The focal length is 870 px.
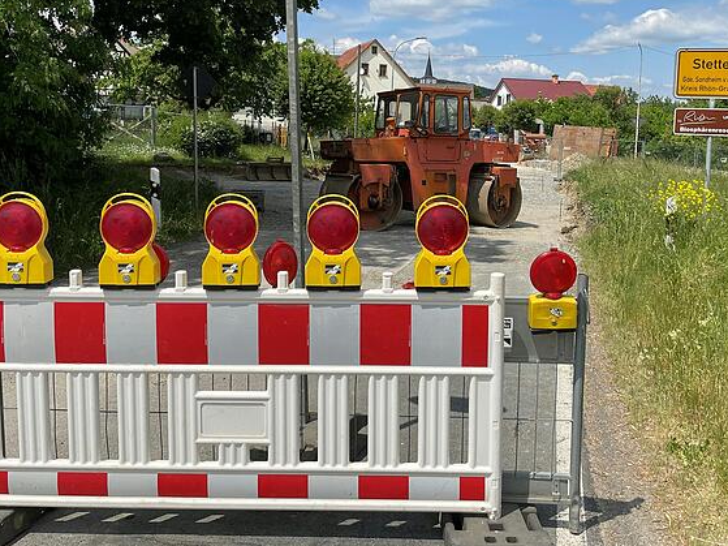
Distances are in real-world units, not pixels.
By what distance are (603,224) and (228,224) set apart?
994cm

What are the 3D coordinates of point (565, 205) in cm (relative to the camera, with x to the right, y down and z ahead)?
(532, -178, 2266)

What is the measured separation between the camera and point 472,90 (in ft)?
58.9

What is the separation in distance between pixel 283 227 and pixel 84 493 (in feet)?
41.6

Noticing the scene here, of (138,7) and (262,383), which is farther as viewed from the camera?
(138,7)

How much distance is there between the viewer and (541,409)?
577 cm

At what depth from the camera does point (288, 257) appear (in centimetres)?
423

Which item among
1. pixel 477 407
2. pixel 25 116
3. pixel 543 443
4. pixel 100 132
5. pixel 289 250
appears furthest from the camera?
pixel 100 132

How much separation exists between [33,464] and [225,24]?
15169 mm

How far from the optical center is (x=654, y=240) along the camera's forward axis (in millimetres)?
10512

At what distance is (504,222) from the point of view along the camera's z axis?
57.9ft

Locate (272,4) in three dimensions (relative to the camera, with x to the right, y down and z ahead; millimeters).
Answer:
(-1816, -5352, 17350)

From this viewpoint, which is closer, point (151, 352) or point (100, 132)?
point (151, 352)

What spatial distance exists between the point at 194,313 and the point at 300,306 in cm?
44

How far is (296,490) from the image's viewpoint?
12.2 ft

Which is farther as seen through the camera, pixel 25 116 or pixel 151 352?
pixel 25 116

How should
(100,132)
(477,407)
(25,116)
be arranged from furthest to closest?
1. (100,132)
2. (25,116)
3. (477,407)

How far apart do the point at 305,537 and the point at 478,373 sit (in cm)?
115

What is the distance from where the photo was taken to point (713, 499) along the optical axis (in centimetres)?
411

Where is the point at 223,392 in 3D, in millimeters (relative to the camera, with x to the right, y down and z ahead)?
(-592, 505, 3670)

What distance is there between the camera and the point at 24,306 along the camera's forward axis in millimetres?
3617

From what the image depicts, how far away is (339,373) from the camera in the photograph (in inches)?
142

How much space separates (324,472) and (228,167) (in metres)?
26.5
